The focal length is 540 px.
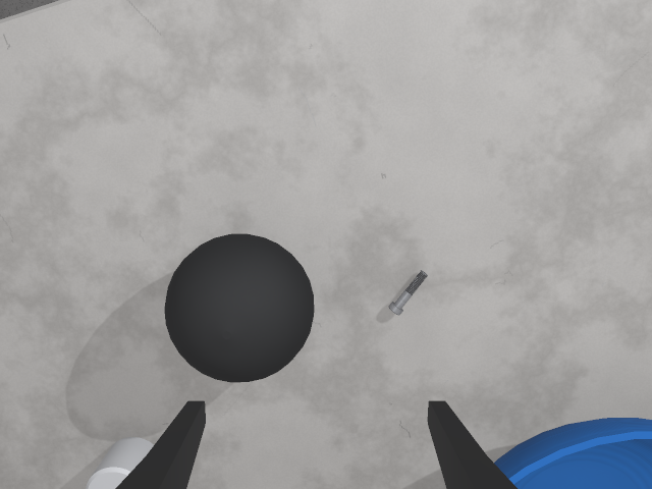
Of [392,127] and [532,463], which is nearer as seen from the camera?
[532,463]

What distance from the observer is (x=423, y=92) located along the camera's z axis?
0.22 m

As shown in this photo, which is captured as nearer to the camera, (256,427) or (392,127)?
(392,127)

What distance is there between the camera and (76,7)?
0.697 ft

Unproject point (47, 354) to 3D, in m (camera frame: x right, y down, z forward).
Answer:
(-0.127, 0.050, 0.245)

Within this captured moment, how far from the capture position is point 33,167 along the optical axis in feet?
0.74

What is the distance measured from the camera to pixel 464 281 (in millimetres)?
235

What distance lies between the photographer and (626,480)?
0.824 feet

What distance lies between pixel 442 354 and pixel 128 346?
14.1 cm

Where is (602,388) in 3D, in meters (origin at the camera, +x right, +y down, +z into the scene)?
(0.125, 0.065, 0.246)

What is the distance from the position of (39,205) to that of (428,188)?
16.5cm

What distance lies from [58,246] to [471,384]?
193 mm

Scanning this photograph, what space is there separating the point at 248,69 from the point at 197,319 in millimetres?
102

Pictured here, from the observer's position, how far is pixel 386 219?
0.754 ft

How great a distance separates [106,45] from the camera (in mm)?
215

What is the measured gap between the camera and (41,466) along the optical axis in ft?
0.85
